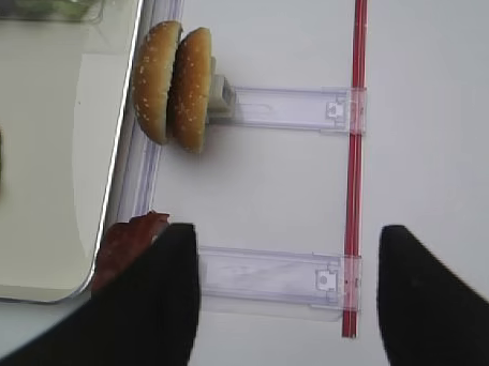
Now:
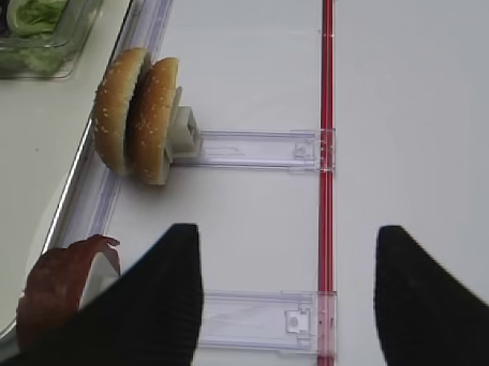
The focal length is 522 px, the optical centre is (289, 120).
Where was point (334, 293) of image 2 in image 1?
[359, 257]
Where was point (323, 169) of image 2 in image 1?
[353, 131]
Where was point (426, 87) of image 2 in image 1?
[463, 37]
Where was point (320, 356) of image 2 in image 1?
[345, 311]
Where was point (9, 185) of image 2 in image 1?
[58, 140]
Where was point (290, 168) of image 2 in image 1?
[321, 129]
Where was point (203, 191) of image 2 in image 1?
[239, 150]
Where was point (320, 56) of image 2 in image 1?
out of view
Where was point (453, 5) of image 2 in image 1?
out of view
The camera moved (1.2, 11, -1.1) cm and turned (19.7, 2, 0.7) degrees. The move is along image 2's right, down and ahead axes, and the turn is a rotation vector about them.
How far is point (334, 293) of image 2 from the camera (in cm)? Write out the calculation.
Match in image 1: (359, 257)
Lens distortion: small
Corrected for the turn = (359, 257) rotated by (-19.7, -2, -0.7) degrees = (354, 475)
Disparity in y = 475 − 293 = 182 px
Pixels from centre = 475 − 120 = 355 px
Depth = (focal length × move down − pixels from centre × move ahead) / disparity = (522 × 11 − 355 × (-1.1)) / 182 = (5742 − (-390.5)) / 182 = 6132.5 / 182 = 33.7 cm
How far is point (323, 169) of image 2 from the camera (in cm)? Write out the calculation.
Match in image 1: (353, 131)
Lens distortion: small
Corrected for the turn = (353, 131) rotated by (-19.7, -2, -0.7) degrees = (339, 318)
Disparity in y = 318 − 169 = 149 px
Pixels from centre = 318 − 120 = 198 px
Depth = (focal length × move down − pixels from centre × move ahead) / disparity = (522 × 11 − 198 × (-1.1)) / 149 = (5742 − (-217.8)) / 149 = 5959.8 / 149 = 40.0 cm
